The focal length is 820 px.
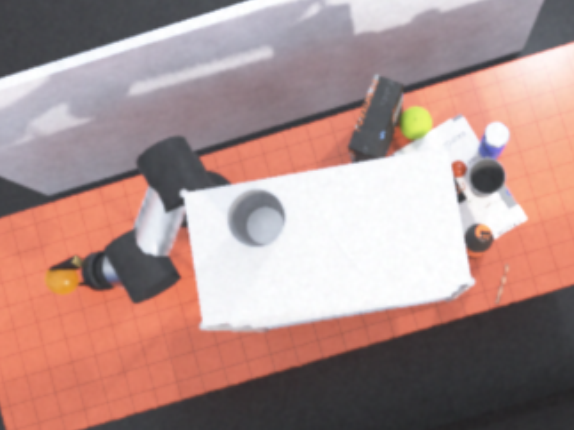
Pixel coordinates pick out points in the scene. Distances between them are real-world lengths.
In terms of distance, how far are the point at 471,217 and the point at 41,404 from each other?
3.475 feet

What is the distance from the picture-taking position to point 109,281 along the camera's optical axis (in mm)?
1641

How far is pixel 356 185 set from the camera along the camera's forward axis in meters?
1.248

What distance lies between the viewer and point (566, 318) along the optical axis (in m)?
2.362

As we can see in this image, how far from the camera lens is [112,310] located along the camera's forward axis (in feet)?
6.179

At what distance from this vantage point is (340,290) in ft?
4.028

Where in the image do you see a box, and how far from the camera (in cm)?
(377, 121), 165.0 cm

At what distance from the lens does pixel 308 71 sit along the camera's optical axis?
218.7 cm

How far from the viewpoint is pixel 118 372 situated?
1861mm

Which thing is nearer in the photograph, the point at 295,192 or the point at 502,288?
the point at 295,192

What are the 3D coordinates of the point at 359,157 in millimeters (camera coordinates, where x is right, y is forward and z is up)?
(151, 1704, 119)

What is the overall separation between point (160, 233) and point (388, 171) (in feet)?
1.720

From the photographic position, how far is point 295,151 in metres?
1.879

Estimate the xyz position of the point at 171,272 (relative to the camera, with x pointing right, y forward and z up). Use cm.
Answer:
(-22.1, 158.5, -11.1)

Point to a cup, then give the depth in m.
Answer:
[486, 176], 1.805 m

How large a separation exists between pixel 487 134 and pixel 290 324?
591mm

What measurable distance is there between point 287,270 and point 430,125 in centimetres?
69.9
